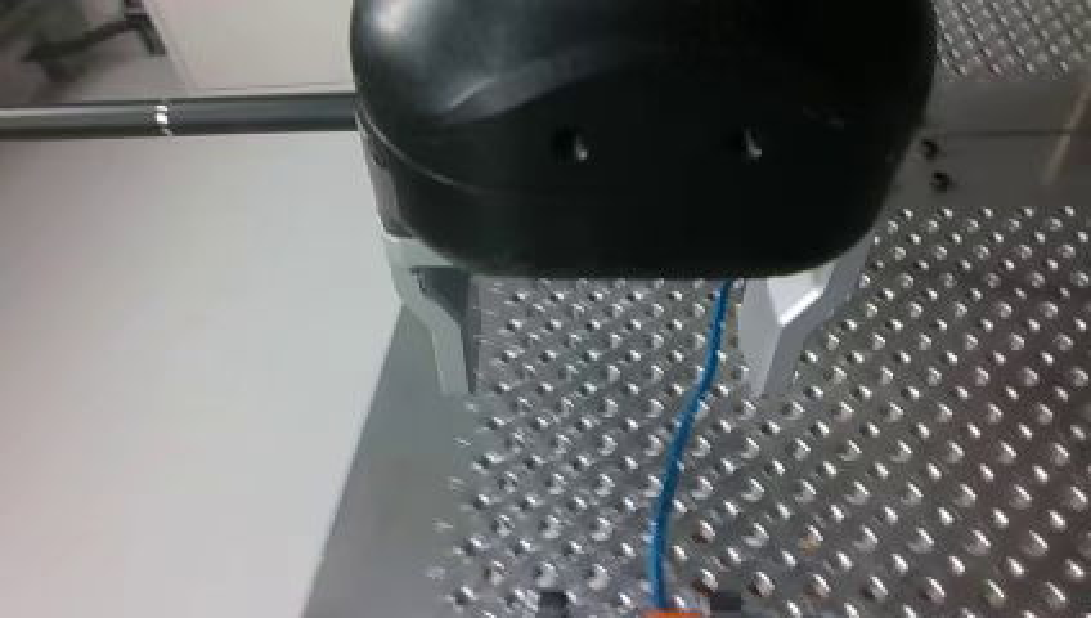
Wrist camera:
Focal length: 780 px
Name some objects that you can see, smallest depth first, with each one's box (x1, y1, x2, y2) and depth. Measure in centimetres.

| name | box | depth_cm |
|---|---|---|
| blue cable | [648, 281, 731, 610] | 30.6 |
| black metal rod | [0, 93, 358, 142] | 60.2 |
| white panel | [0, 134, 399, 618] | 137.6 |
| white panel | [149, 0, 353, 93] | 176.2 |

